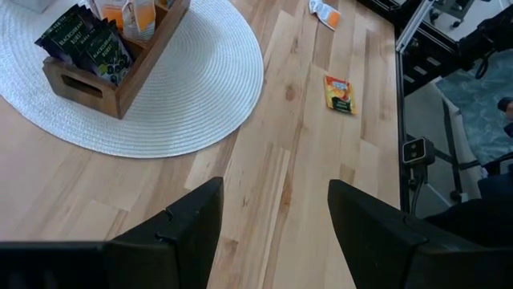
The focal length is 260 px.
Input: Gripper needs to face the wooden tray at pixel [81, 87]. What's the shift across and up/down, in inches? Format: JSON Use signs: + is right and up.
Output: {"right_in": -8.3, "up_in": 0.8}
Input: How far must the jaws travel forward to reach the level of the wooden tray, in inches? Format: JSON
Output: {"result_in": 7.8}
